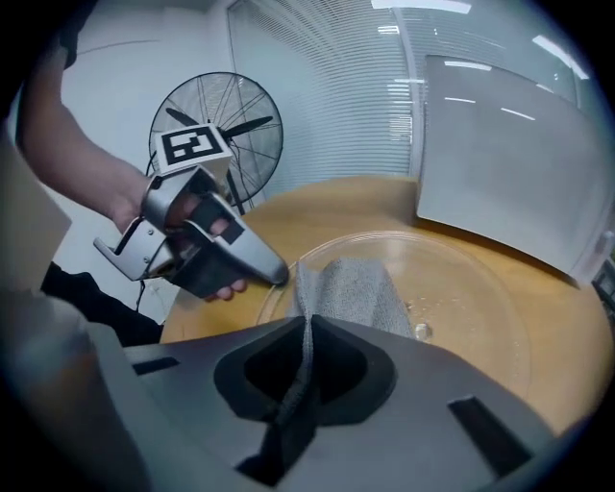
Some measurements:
Pixel (430, 267) sits 138 mm from the camera.
From the lens, pixel (397, 278) is about 139 mm away.
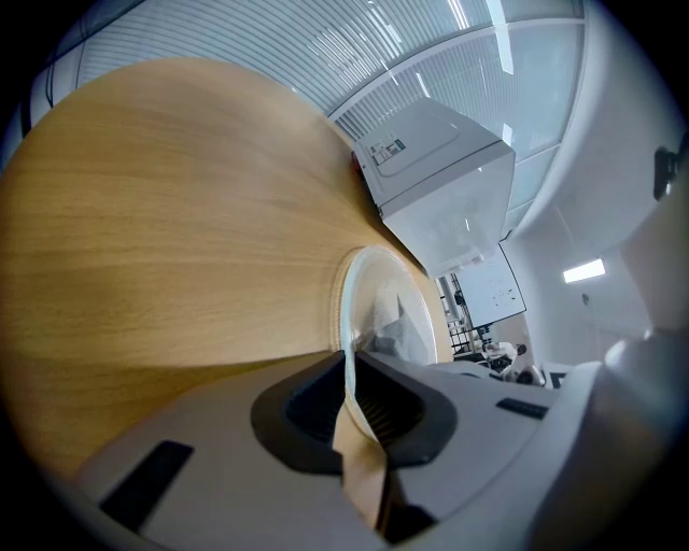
Pixel (339, 323) sits 133 mm from the camera.
From the lens, pixel (449, 290) is about 1381 mm away.
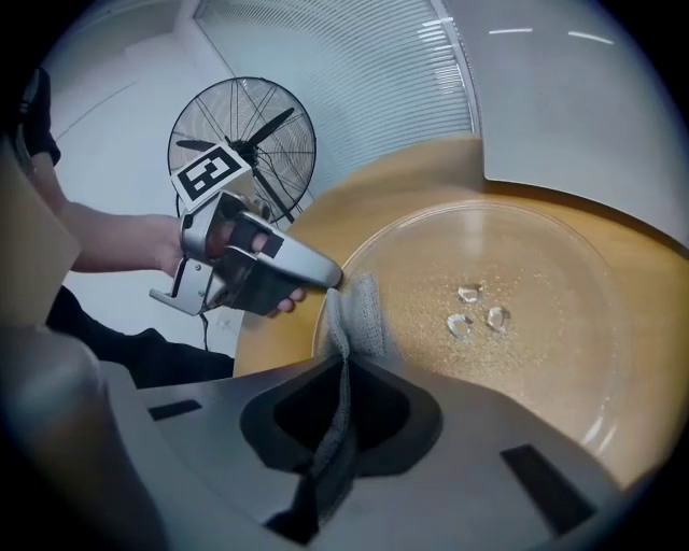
The cloth at pixel (361, 312) sits 121 mm from the camera.
From the lens, pixel (346, 256) is about 206 mm away.
